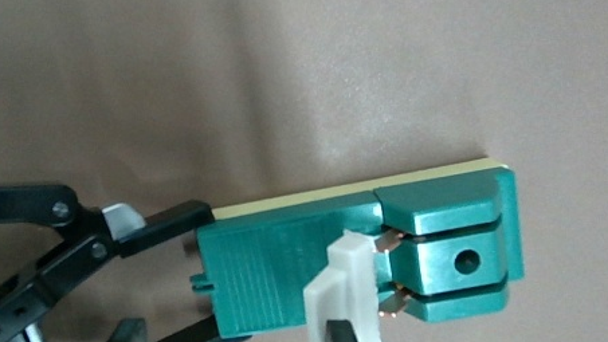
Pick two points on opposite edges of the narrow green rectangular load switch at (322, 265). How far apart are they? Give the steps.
Actual size ≈ 12.2 cm
Opposite edges: (195, 290), (518, 229)
Apparent size = √((518 - 195)² + (290 - 229)²) = 329 px
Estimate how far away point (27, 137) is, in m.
0.212
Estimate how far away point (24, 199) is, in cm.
16.7
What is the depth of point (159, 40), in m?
0.205
